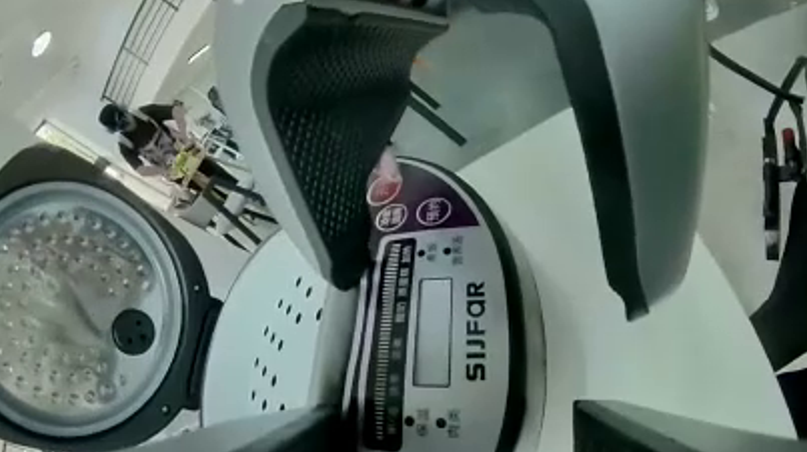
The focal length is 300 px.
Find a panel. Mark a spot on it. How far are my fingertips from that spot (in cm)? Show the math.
Where the fingertips would meet: at (469, 397), depth ≈ 11.0 cm
Panel: at (433, 355), depth ≈ 10.1 cm
Forward = object depth - fingertip depth = 10.1 - 11.0 = -0.9 cm
Right of the fingertips ≈ -1.3 cm
Down from the fingertips ≈ -2.0 cm
Straight-line distance = sqrt(forward^2 + right^2 + down^2) = sqrt((-0.9)^2 + (-1.3)^2 + (-2.0)^2) = 2.5 cm
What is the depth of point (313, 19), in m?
0.072
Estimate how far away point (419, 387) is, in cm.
9.7
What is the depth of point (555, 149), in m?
0.376
